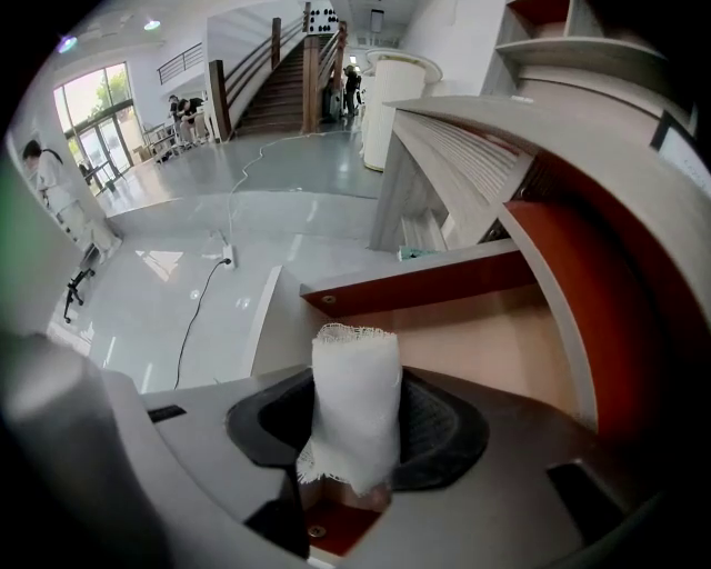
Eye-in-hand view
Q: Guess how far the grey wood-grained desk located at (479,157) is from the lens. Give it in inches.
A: Looks like 3.6 in.
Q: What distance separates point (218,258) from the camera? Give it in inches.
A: Maybe 32.2 in.
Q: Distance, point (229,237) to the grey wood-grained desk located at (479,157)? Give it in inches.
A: It comes to 49.8 in.
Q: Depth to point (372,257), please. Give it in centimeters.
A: 94.9 cm.
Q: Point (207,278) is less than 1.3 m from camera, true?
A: Yep
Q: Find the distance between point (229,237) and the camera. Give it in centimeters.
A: It's roughly 92.0 cm from the lens.
